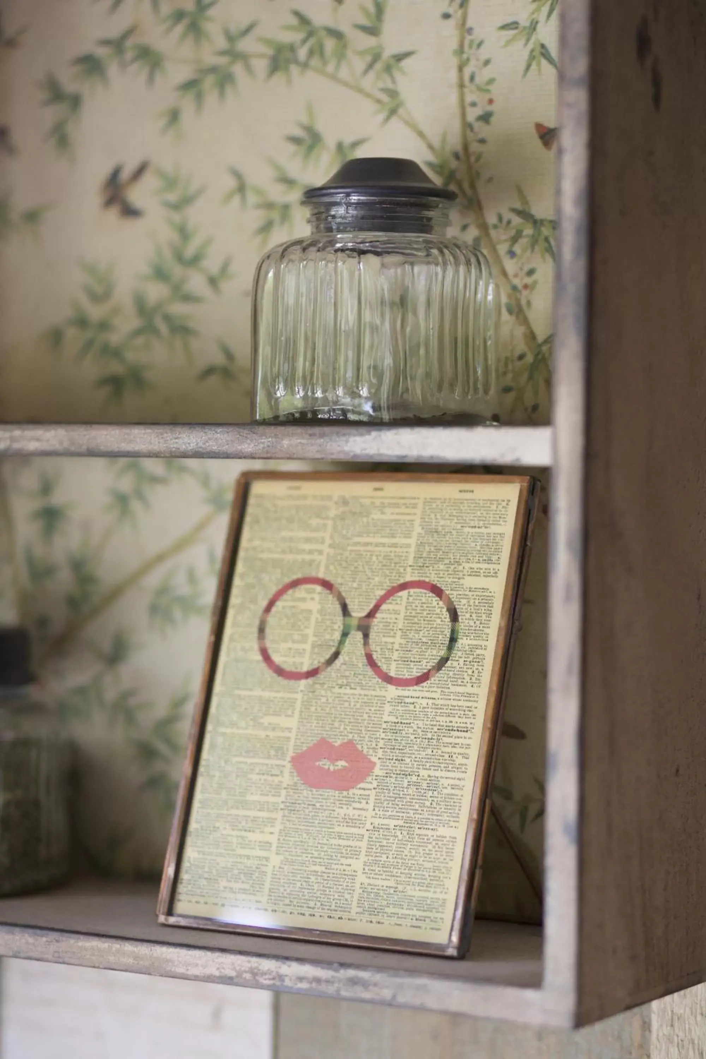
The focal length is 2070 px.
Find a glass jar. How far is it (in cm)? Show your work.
Pixel: (376, 308)
Endpoints: (357, 420), (399, 160)
Apparent size = √((399 − 357)² + (420 − 160)²) = 263 px
Actual size ≈ 16.3 cm
Depth = focal length × actual size / apparent size = 2070 × 16.3 / 263 = 128.3 cm
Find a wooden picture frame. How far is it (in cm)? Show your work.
Pixel: (487, 710)
Endpoints: (301, 938), (428, 477)
Apparent size = √((428 − 301)² + (938 − 477)²) = 478 px
Actual size ≈ 29.3 cm
Depth = focal length × actual size / apparent size = 2070 × 29.3 / 478 = 126.9 cm
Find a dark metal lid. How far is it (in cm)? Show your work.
Pixel: (379, 181)
Endpoints: (304, 193), (454, 192)
Apparent size = √((454 − 304)² + (193 − 192)²) = 150 px
Actual size ≈ 9.1 cm
Depth = focal length × actual size / apparent size = 2070 × 9.1 / 150 = 125.6 cm
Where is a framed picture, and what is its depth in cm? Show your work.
Pixel: (352, 711)
Endpoints: (293, 935), (403, 473)
Apparent size = √((403 − 293)² + (935 − 473)²) = 475 px
Actual size ≈ 29.4 cm
Depth = focal length × actual size / apparent size = 2070 × 29.4 / 475 = 128.1 cm
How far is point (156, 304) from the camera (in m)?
1.469
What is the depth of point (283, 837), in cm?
128.2
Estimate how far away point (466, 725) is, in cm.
125.0
